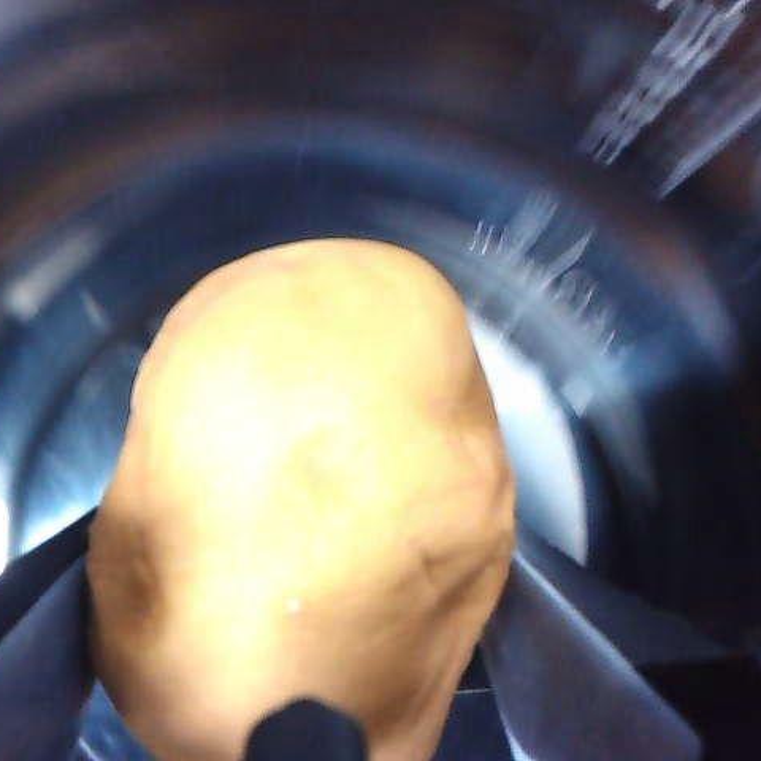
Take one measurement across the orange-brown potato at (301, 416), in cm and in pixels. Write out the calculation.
Real size ≈ 6.2 cm
Opposite edges: (301, 241), (301, 696)
Apparent size = 696 - 241 = 455 px
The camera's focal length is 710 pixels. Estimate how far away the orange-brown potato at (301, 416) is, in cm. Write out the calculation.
Depth = focal length · real size / apparent size = 710 · 6.2 / 455 = 9.7 cm
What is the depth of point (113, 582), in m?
0.101
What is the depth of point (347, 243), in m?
0.108
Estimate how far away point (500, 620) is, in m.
0.120
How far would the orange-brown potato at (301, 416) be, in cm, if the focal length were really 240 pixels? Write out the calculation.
Depth = focal length · real size / apparent size = 240 · 6.2 / 455 = 3.3 cm
